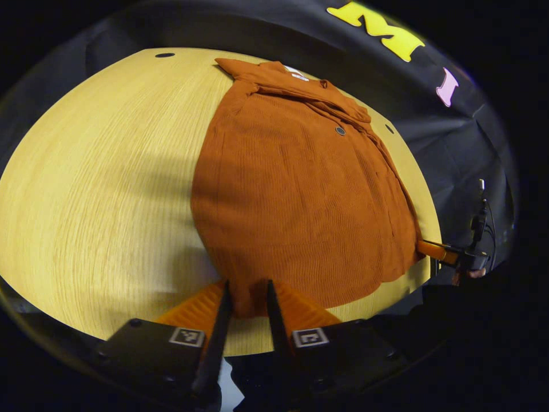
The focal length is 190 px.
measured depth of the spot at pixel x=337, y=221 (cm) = 18.6
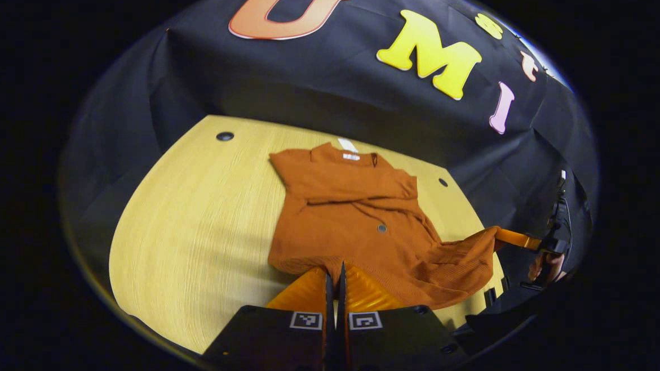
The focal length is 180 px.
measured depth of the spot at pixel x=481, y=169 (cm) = 65.8
